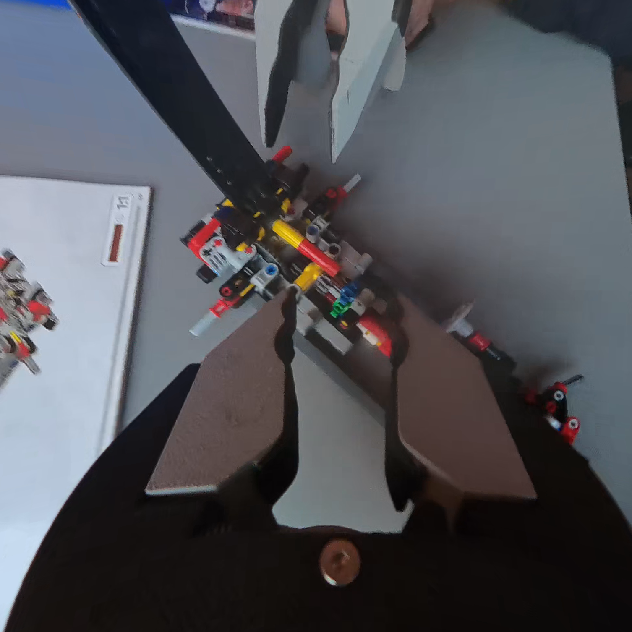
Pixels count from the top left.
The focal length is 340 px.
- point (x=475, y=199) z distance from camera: 23 cm
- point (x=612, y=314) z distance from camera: 21 cm
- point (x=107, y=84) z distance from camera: 24 cm
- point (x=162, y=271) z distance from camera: 21 cm
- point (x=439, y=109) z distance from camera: 24 cm
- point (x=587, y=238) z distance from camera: 22 cm
